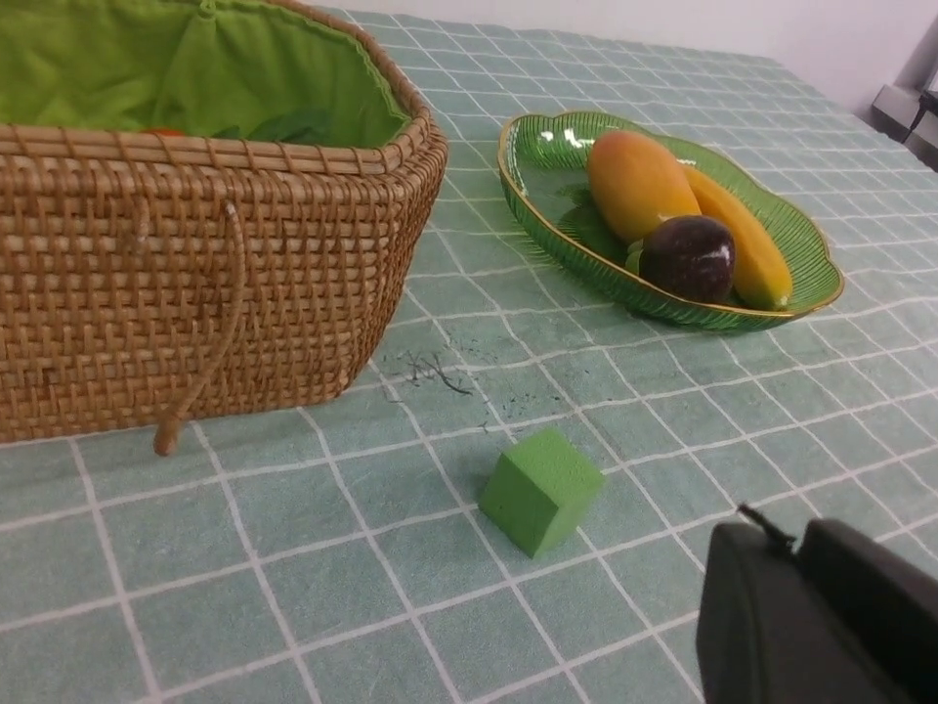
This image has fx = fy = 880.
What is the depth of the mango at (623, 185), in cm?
55.8
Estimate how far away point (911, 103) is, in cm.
127.7
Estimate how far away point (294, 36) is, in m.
0.414
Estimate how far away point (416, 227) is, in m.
0.373
